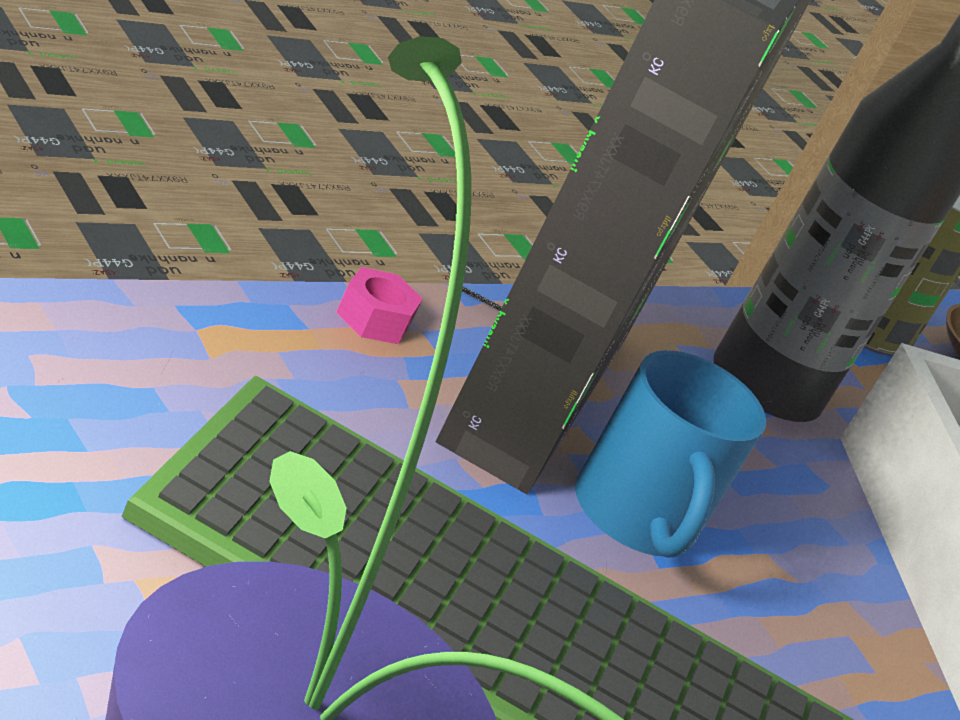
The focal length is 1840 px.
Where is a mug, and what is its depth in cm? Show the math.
Pixel: (667, 456)
Edges: (619, 542), (719, 367)
Size in pixels = √((719 - 619)² + (542 - 367)²) = 202 px
Real size ≈ 10.7 cm
Distance = focal length · real size / size in pixels = 1840 · 10.7 / 202 = 97.5 cm
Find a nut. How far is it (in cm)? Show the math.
Pixel: (379, 305)
Edges: (346, 290), (411, 321)
Size in pixels = √((411 - 346)² + (321 - 290)²) = 72 px
Real size ≈ 3.9 cm
Distance = focal length · real size / size in pixels = 1840 · 3.9 / 72 = 99.7 cm
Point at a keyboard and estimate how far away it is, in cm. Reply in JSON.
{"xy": [453, 573], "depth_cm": 84.6}
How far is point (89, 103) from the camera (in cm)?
292.9
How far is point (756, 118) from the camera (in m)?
4.020
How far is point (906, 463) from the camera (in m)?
1.050
